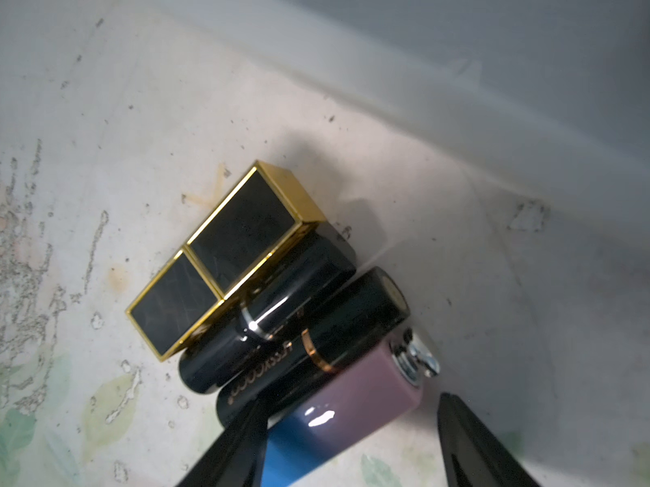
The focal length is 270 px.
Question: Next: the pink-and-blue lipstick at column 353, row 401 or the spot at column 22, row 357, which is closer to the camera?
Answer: the pink-and-blue lipstick at column 353, row 401

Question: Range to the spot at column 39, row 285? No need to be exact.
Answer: Estimated at 15 centimetres.

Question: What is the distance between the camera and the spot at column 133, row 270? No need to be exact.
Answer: It's roughly 13 centimetres from the lens.

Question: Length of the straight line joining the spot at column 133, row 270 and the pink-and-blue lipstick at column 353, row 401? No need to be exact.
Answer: I get 11 centimetres.

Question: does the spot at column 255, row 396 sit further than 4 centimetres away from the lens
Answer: yes

